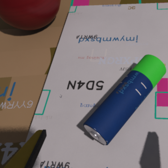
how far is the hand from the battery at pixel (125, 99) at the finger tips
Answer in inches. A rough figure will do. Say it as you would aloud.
one inch
